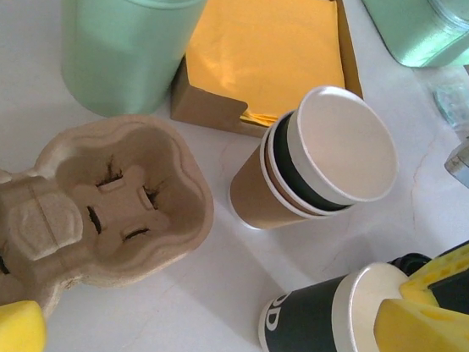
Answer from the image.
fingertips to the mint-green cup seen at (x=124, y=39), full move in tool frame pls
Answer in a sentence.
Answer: Using the gripper's own axes, the move from the fingertips to the mint-green cup seen at (x=124, y=39) is 5.7 centimeters to the left, 7.0 centimeters up and 18.1 centimeters forward.
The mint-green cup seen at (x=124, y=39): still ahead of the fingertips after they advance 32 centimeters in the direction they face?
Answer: No
